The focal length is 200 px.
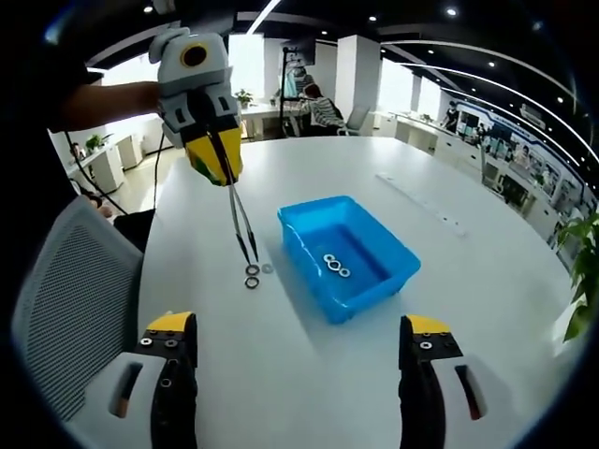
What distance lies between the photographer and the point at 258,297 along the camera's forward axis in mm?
221

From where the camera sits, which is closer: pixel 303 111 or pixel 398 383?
pixel 398 383

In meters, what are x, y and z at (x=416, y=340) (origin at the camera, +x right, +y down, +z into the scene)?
(0.057, 0.055, 0.073)

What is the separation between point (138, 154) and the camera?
2.848 m

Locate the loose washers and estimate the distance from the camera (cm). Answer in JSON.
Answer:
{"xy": [254, 274], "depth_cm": 24.7}

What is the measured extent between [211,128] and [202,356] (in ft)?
0.731

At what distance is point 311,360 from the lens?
6.47 inches

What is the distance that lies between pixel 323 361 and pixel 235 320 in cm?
10.4

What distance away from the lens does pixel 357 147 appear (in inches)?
29.67

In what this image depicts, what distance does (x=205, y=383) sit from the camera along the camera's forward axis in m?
0.132

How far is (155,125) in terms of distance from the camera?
293.0 centimetres

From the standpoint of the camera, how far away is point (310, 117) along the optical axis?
2196mm

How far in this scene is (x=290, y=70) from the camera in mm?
1502

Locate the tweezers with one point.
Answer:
(236, 222)

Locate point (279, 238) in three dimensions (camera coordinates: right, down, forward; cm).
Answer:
(-3.3, 1.5, 30.5)

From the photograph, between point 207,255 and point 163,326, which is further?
point 207,255

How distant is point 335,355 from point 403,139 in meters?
3.449

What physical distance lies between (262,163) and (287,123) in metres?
2.027

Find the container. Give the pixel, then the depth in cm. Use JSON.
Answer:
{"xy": [374, 221], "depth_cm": 26.2}
